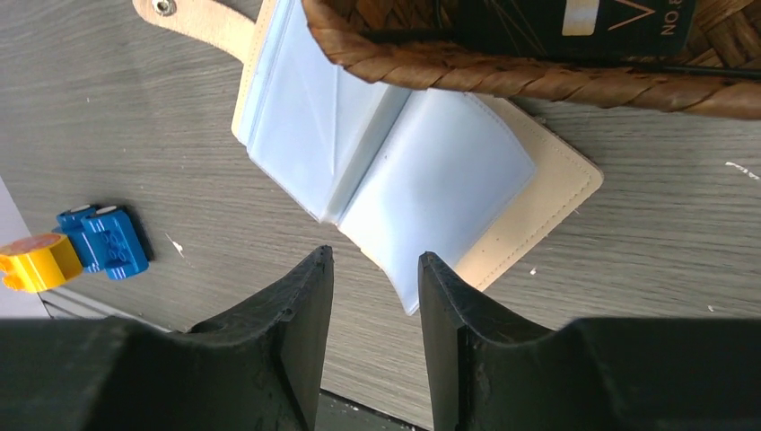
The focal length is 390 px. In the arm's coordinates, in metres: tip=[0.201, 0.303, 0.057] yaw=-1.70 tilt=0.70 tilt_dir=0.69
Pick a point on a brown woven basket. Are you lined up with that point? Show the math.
Brown woven basket: at (415, 65)
Spot straight below the gripper: (417, 225)
Gap right in the image ≈ 0.032 m
Gap up in the image ≈ 0.073 m
Image right, in the arm's axes = (cos(yaw), sin(yaw)) = (cos(-1.70), sin(-1.70)) = (-0.129, -0.992)
Image up, in the arm's axes = (-sin(yaw), cos(yaw)) = (0.992, -0.129)
Move = gap right * image right + gap up * image up = 0.032 * (-0.129, -0.992) + 0.073 * (0.992, -0.129) = (0.068, -0.041) m
New position = tip + move = (0.201, 0.303) + (0.068, -0.041) = (0.269, 0.262) m
Length of the move = sqrt(0.068^2 + (-0.041)^2) = 0.079 m
Lined up (within 0.02 m)? 0.079 >= 0.02, so no
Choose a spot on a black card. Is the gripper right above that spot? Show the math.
Black card: at (580, 29)
Spot straight below the gripper: (417, 225)
Gap right in the image ≈ 0.053 m
Gap up in the image ≈ 0.081 m
Image right, in the arm's axes = (cos(yaw), sin(yaw)) = (cos(-1.70), sin(-1.70)) = (-0.129, -0.992)
Image up, in the arm's axes = (-sin(yaw), cos(yaw)) = (0.992, -0.129)
Move = gap right * image right + gap up * image up = 0.053 * (-0.129, -0.992) + 0.081 * (0.992, -0.129) = (0.074, -0.063) m
New position = tip + move = (0.201, 0.303) + (0.074, -0.063) = (0.275, 0.240) m
Length of the move = sqrt(0.074^2 + (-0.063)^2) = 0.097 m
Lined up (within 0.02 m)? 0.097 >= 0.02, so no
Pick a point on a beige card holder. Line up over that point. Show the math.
Beige card holder: at (566, 181)
Spot straight below the gripper: (417, 225)
Gap right in the image ≈ 0.057 m
Gap up in the image ≈ 0.032 m
Image right, in the arm's axes = (cos(yaw), sin(yaw)) = (cos(-1.70), sin(-1.70)) = (-0.129, -0.992)
Image up, in the arm's axes = (-sin(yaw), cos(yaw)) = (0.992, -0.129)
Move = gap right * image right + gap up * image up = 0.057 * (-0.129, -0.992) + 0.032 * (0.992, -0.129) = (0.024, -0.061) m
New position = tip + move = (0.201, 0.303) + (0.024, -0.061) = (0.225, 0.242) m
Length of the move = sqrt(0.024^2 + (-0.061)^2) = 0.066 m
Lined up before moving (within 0.02 m)? 0.066 >= 0.02, so no
